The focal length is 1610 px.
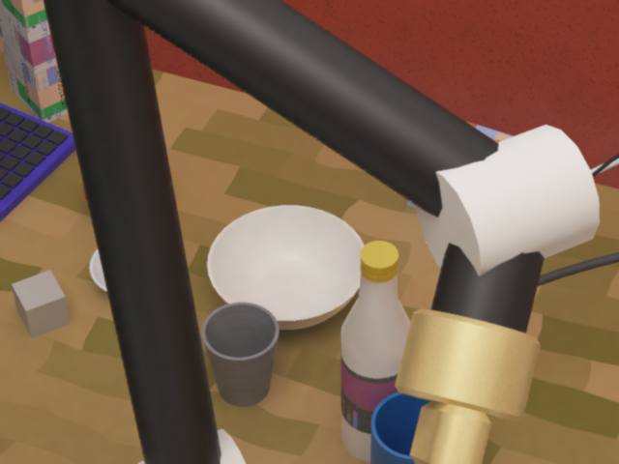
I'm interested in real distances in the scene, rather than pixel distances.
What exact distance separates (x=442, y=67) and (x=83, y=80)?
0.83 meters

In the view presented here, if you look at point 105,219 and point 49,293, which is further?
point 49,293

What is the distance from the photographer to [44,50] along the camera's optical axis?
65.58 inches

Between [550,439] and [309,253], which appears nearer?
[550,439]

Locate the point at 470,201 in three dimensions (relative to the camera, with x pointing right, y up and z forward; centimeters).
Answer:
(8.9, 1.7, 88.7)

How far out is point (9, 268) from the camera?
157.8 cm

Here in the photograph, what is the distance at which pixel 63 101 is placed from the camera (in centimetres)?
172.4

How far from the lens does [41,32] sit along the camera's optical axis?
1.65 meters

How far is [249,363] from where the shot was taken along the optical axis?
4.582ft

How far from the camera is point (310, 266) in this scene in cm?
156.6

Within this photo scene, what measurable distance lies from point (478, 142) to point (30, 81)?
885mm

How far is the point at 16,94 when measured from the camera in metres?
1.76

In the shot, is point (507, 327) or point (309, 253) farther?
point (309, 253)

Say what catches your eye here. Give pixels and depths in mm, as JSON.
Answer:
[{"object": "bowl", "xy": [287, 263], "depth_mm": 1570}, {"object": "block", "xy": [41, 304], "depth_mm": 1492}]

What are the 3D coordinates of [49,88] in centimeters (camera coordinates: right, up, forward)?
(-27.5, 15.2, 170.1)

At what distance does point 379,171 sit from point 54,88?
85.5cm

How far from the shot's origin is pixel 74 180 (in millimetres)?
1666

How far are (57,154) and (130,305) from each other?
25.13 inches
